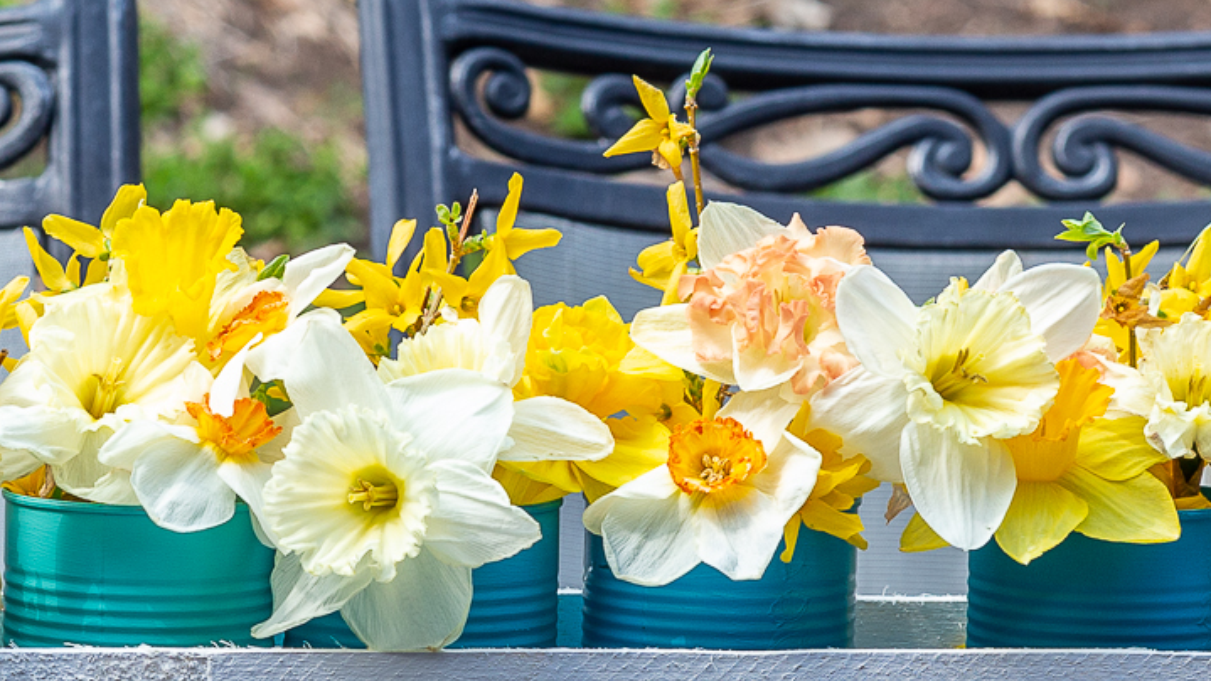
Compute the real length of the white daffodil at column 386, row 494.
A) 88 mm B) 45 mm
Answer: A) 88 mm
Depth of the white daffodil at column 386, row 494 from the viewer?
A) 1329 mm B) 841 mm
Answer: B) 841 mm
